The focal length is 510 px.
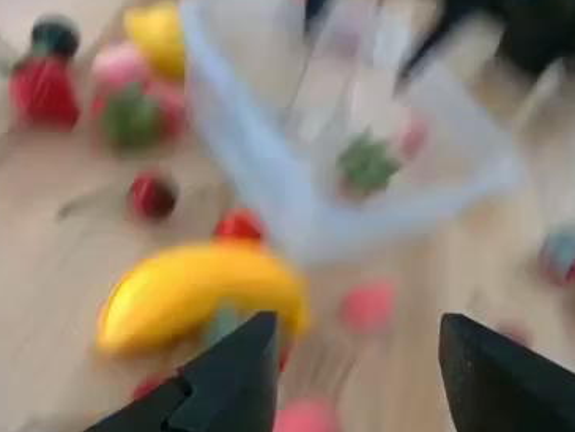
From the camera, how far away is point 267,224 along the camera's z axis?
26.0 centimetres

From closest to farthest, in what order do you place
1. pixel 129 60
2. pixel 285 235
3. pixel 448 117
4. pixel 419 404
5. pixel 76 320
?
1. pixel 76 320
2. pixel 419 404
3. pixel 285 235
4. pixel 129 60
5. pixel 448 117

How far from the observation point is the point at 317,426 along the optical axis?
0.205 m

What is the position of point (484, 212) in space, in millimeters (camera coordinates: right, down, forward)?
(130, -2, 329)

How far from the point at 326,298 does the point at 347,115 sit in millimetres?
143

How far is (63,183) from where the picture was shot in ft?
0.768

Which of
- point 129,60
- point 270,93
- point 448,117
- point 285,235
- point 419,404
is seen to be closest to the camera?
point 419,404

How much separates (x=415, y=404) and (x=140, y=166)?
0.172 meters

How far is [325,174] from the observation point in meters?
0.296

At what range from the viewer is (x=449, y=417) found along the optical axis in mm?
228

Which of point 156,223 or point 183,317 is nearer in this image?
point 183,317

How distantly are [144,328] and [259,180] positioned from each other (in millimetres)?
107

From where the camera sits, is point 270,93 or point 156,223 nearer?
point 156,223

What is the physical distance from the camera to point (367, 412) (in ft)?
0.707

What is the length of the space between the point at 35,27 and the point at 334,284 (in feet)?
0.666

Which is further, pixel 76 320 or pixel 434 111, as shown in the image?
pixel 434 111

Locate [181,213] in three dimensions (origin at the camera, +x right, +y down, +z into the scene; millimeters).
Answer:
(-50, -1, 246)

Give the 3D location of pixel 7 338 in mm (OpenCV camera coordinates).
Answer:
(-101, 44, 187)

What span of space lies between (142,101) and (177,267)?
0.351 feet

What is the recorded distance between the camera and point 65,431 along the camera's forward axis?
0.571ft

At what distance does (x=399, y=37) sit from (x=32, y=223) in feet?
1.102

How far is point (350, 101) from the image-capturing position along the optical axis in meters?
0.351

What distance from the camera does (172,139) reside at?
0.894 feet
